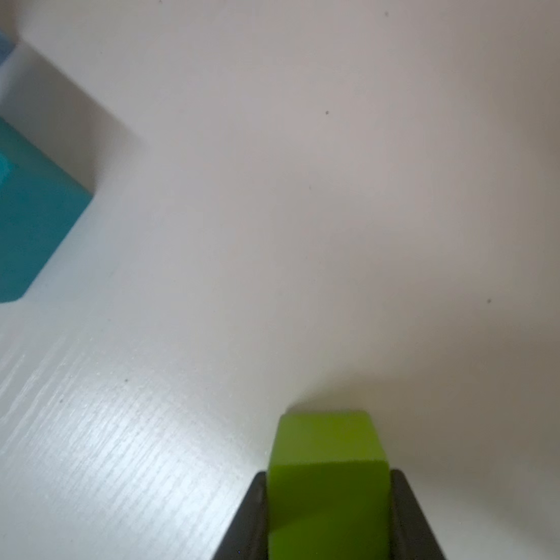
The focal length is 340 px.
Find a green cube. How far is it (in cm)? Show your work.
Position in the image: (329, 480)
Edges: (268, 500), (389, 497)
Apparent span = √((389 - 268)² + (500 - 497)²) = 121 px
Physical span ≈ 2.8 cm
Depth = focal length × physical span / apparent span = 340 × 2.8 / 121 = 7.9 cm
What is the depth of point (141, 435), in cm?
11.2
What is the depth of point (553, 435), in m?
0.119
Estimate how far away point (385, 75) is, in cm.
11.3
